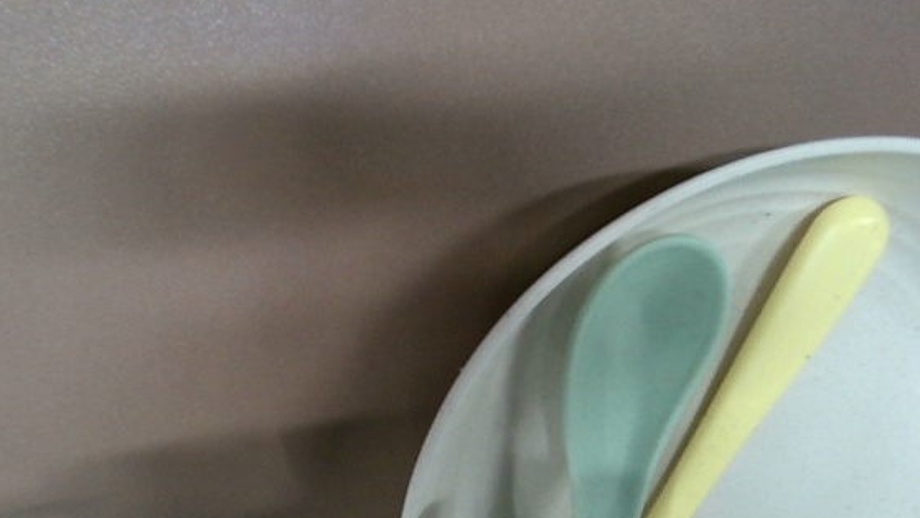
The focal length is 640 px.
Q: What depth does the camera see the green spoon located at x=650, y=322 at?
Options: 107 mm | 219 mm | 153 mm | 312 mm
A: 153 mm
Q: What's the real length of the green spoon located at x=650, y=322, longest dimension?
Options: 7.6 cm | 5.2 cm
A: 7.6 cm
